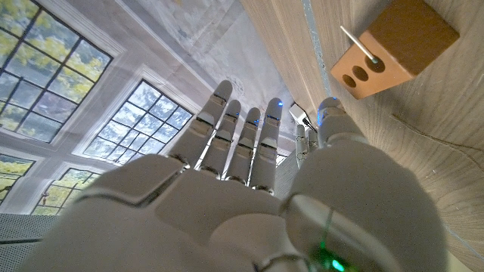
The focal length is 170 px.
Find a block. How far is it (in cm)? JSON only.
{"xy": [393, 46], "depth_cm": 13.6}
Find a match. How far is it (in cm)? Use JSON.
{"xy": [359, 45], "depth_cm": 15.4}
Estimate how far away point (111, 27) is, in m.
0.339
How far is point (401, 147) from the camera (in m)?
0.324
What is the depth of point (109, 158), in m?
0.516
